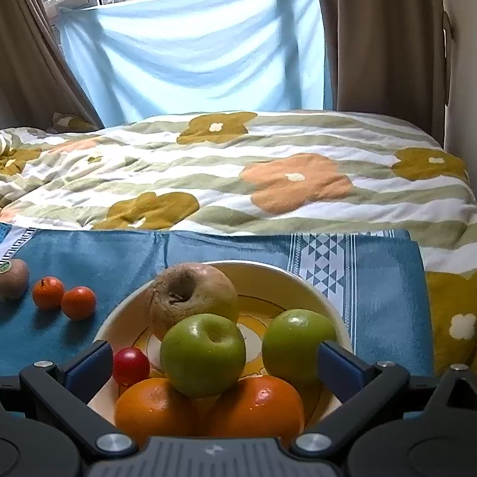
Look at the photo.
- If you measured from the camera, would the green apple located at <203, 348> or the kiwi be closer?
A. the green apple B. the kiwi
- A
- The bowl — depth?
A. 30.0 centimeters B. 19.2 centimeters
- A
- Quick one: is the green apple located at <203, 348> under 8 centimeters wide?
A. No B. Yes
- B
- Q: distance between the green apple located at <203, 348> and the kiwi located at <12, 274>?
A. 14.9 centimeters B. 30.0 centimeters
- B
